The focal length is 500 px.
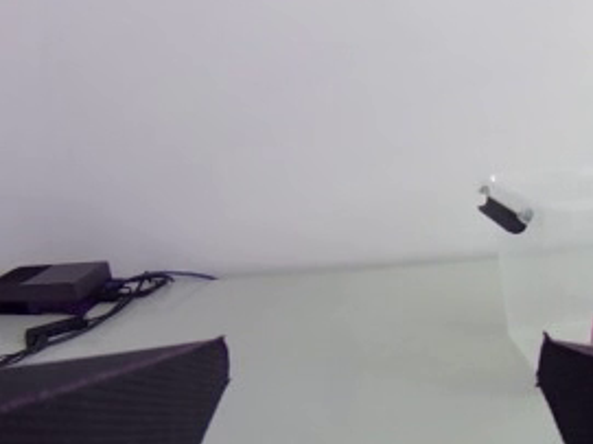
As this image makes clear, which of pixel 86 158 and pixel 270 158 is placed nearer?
pixel 270 158

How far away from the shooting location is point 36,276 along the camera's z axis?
81.6 cm

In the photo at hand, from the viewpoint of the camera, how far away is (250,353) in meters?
0.569

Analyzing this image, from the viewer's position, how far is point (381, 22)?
2.319 ft

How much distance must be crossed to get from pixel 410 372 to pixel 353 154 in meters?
0.393

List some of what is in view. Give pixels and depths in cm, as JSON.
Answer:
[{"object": "container", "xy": [580, 226], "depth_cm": 32.3}, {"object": "black box", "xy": [49, 283], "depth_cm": 75.5}]

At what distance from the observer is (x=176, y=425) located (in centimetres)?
8.4

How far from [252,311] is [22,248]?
0.588 metres

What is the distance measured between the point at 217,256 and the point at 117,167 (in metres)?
0.245

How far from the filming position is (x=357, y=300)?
26.66 inches

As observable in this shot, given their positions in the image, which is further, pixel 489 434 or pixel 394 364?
pixel 394 364

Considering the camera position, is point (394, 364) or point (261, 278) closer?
point (394, 364)

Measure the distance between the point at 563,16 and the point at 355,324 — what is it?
565mm

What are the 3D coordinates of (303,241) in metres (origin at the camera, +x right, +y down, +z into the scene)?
(0.010, 0.032, 0.819)

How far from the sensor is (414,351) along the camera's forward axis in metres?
0.515

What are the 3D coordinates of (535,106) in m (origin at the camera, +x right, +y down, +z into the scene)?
(0.365, -0.183, 0.690)

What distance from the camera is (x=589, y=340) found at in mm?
368

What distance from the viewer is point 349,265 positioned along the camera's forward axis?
81.5 cm
